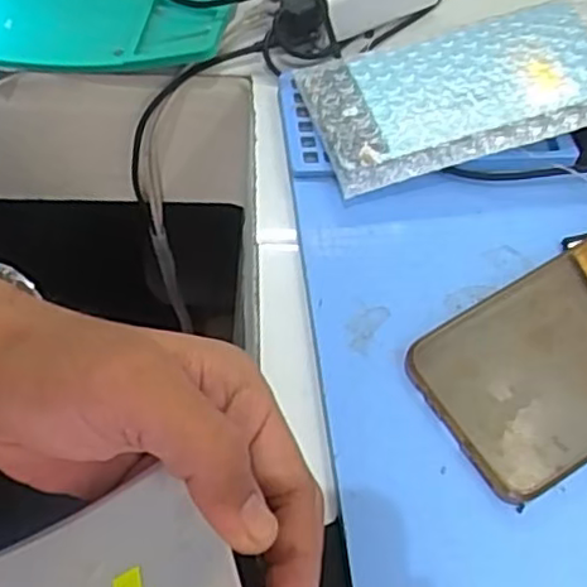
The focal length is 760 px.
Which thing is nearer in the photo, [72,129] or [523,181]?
[523,181]

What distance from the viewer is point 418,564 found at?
288 mm

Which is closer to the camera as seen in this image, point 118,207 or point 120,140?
point 120,140

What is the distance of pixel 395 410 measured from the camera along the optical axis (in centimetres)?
31.7

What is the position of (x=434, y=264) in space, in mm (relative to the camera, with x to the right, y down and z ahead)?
(67, -14, 357)

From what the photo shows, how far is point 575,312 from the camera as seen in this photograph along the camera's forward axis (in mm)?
344

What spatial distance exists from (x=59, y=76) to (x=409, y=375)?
24.9 cm

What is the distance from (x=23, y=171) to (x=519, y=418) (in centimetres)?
33.5

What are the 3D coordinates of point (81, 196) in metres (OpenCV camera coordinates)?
(-0.140, -0.064, 0.503)

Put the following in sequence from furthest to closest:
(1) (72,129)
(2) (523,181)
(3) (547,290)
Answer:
(1) (72,129), (2) (523,181), (3) (547,290)

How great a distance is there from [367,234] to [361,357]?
0.07 m

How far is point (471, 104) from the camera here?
1.211ft

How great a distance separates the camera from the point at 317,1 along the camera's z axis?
409 mm

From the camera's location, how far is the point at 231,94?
0.43 m

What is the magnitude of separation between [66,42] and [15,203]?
0.443 feet

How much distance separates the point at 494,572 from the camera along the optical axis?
290 millimetres

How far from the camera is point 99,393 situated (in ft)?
0.73

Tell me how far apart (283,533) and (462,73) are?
0.796ft

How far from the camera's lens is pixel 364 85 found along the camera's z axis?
1.250ft

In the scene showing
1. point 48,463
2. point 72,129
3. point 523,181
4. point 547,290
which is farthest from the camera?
point 72,129

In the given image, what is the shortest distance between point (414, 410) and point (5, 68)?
0.28 metres

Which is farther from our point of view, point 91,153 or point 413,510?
point 91,153

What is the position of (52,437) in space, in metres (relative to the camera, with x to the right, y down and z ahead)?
(-0.073, 0.043, 0.234)
